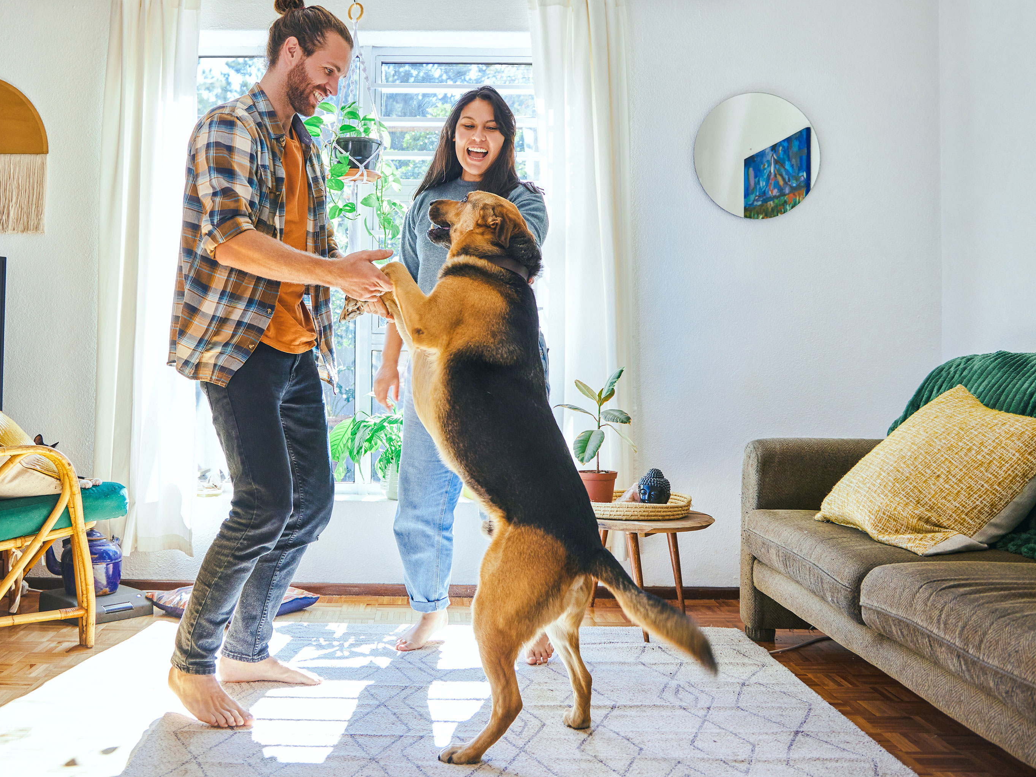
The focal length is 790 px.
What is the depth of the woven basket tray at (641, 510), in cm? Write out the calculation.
Edge pixels: (591, 506), (691, 505)
Real size ≈ 33.3 cm
Apparent size = √((691 - 591)² + (506 - 505)²) = 100 px
Depth = focal length × real size / apparent size = 790 × 33.3 / 100 = 263.1 cm
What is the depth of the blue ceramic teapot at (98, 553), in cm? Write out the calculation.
Edge pixels: (45, 562), (121, 562)
Real size ≈ 29.6 cm
Apparent size = 121 - 45 = 76 px
Depth = focal length × real size / apparent size = 790 × 29.6 / 76 = 307.7 cm
